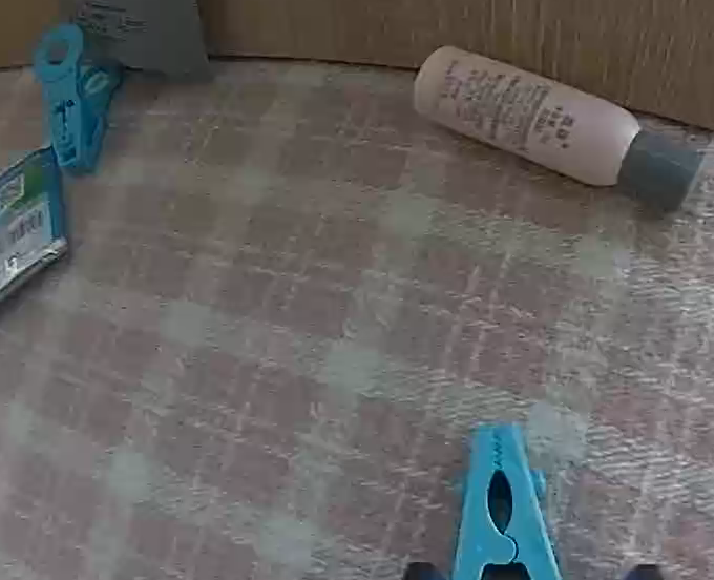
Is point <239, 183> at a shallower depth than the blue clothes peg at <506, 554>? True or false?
false
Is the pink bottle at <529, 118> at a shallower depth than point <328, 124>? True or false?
true
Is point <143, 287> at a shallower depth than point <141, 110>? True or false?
true
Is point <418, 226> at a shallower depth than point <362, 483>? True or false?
false
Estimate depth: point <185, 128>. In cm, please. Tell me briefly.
Estimated at 19.3 centimeters.
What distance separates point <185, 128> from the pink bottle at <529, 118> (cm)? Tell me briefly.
It's about 10.7 centimeters.
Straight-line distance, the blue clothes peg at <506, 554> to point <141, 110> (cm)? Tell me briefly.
About 17.7 centimeters apart.
